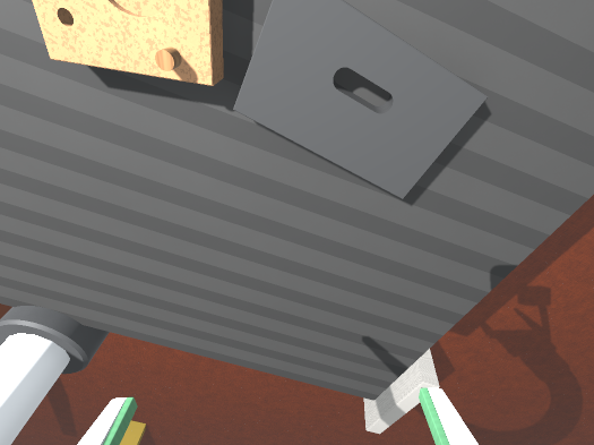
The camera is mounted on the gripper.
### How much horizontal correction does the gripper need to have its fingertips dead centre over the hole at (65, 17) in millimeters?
Around 146 mm

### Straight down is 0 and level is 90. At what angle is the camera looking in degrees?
Around 35 deg

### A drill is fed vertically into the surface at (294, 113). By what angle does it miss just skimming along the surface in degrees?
Around 90 deg

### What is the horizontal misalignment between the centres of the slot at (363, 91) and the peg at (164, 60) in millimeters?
Around 92 mm

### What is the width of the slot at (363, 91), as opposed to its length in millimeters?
Around 11 mm

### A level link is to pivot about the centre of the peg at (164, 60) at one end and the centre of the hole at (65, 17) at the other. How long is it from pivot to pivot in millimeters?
Around 48 mm

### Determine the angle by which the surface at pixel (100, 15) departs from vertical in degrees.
Around 90 deg

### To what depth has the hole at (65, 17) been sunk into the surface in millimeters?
Around 8 mm

